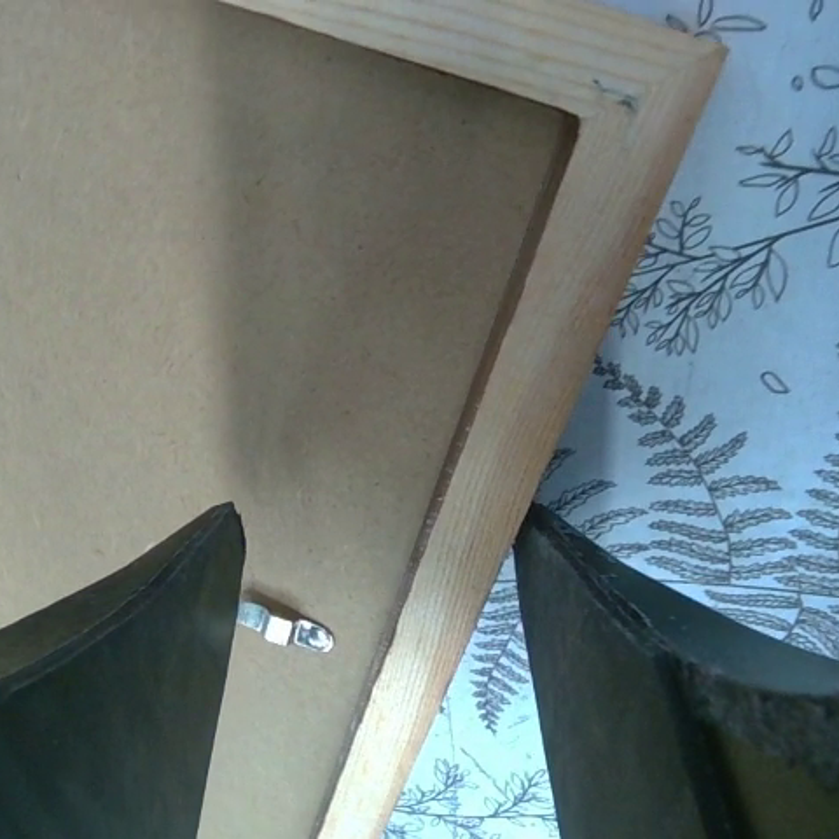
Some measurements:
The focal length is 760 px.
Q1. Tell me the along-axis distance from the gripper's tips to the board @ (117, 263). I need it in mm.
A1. Roughly 44 millimeters

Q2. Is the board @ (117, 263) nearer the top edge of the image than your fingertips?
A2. Yes

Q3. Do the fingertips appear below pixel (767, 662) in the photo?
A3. No

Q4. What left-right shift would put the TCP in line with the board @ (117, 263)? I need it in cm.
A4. 5.3 centimeters left

